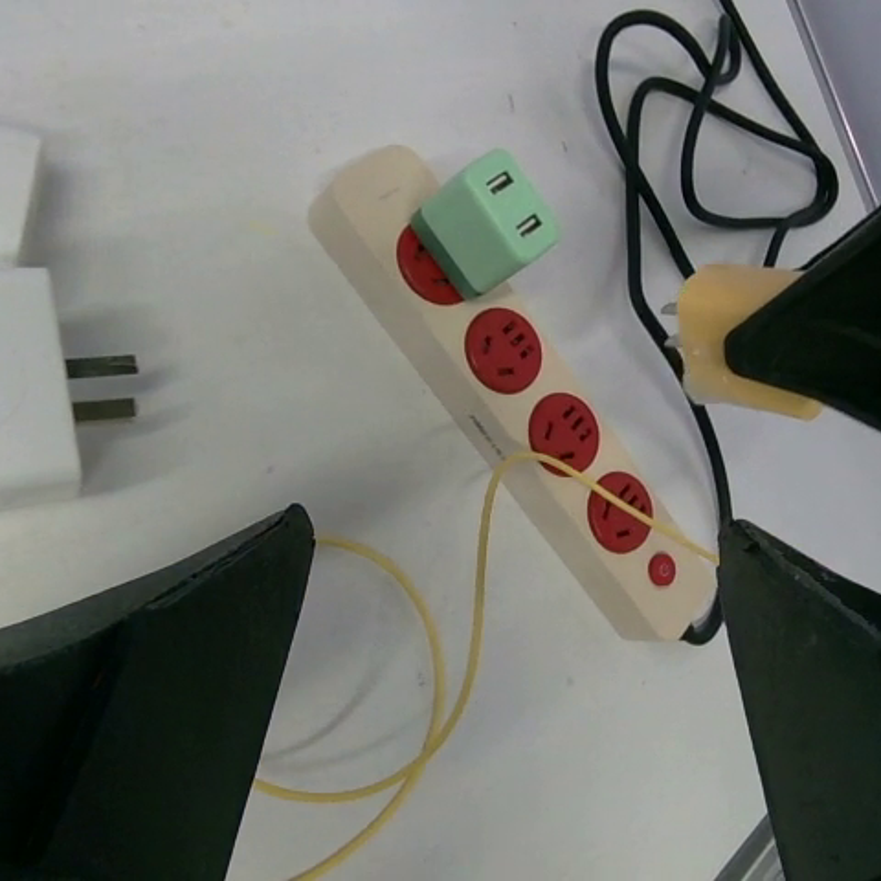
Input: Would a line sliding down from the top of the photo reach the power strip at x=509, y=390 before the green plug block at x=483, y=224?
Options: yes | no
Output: no
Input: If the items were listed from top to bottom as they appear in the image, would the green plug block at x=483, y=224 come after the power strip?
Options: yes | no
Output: no
